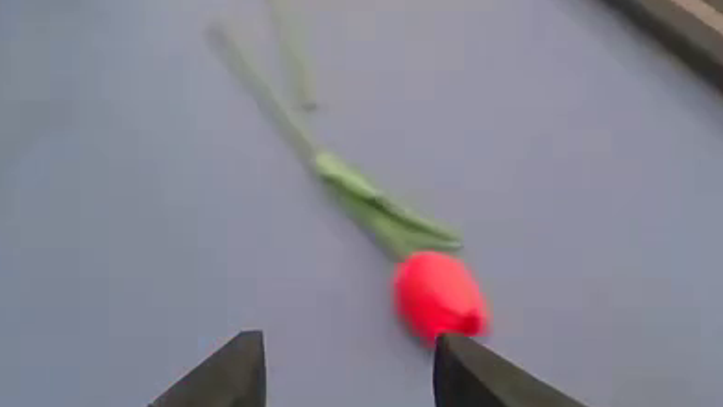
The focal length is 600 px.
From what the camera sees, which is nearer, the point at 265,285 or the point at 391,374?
the point at 391,374

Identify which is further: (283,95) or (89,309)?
(283,95)

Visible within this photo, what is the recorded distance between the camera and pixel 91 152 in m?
0.40

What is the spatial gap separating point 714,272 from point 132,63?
1.358ft

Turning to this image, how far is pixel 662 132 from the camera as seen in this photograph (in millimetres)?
358

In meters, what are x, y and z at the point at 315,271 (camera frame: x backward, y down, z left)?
(-0.318, 0.036, 0.025)

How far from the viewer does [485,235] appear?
0.32 metres

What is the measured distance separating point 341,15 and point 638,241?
0.909 ft

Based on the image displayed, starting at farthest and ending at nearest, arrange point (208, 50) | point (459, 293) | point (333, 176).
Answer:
point (208, 50), point (333, 176), point (459, 293)

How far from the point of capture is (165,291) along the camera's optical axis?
1.045 ft

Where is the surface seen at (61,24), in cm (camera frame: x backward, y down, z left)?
(-52.4, -16.0, 26.9)

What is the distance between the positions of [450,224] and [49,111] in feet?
1.04

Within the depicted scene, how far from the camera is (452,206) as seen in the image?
33.7 cm

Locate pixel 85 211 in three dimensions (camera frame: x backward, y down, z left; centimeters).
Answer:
(-36.5, 0.5, 17.6)

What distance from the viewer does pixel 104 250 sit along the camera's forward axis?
34.3cm

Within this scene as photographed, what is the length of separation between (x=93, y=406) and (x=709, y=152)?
348 millimetres

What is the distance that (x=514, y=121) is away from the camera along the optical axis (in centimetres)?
37.7

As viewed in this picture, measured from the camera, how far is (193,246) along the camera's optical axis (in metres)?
0.34

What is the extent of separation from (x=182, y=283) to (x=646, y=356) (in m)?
0.23

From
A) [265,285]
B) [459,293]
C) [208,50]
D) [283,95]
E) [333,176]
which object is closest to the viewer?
[459,293]

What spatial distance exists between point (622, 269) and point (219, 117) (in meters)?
0.27

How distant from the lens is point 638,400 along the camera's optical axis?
0.26 meters
